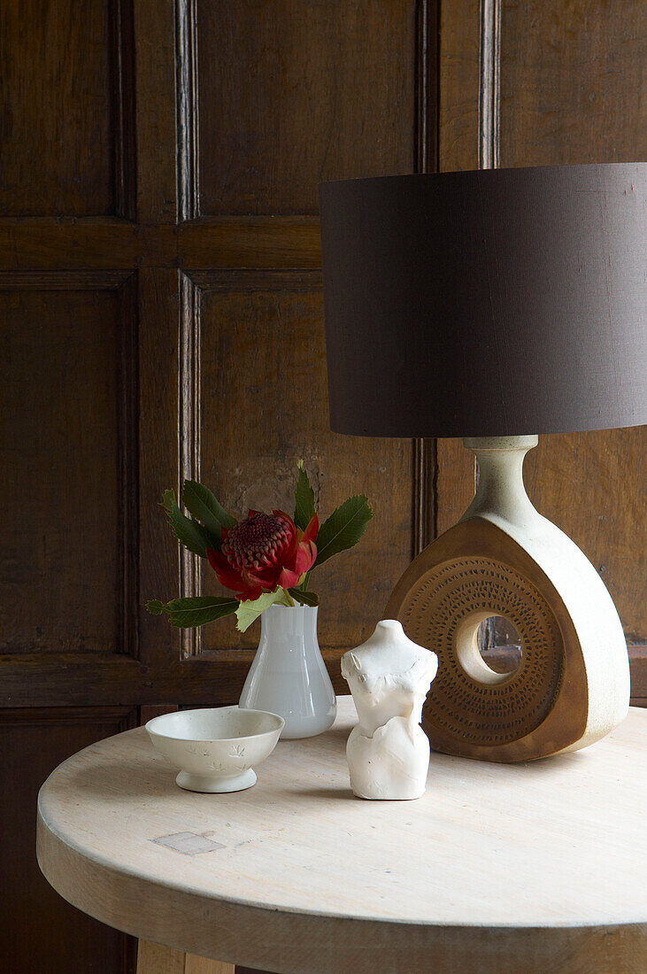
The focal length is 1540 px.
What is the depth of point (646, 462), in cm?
200.4
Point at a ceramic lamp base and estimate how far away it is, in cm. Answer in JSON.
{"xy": [538, 612], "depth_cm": 157.9}
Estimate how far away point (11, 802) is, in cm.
200.9
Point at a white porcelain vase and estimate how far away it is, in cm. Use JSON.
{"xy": [291, 673], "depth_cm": 166.1}
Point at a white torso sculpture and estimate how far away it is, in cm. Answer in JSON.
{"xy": [388, 714], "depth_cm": 149.6}
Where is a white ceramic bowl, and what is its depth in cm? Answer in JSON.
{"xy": [216, 745], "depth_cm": 146.7}
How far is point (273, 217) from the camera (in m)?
1.96
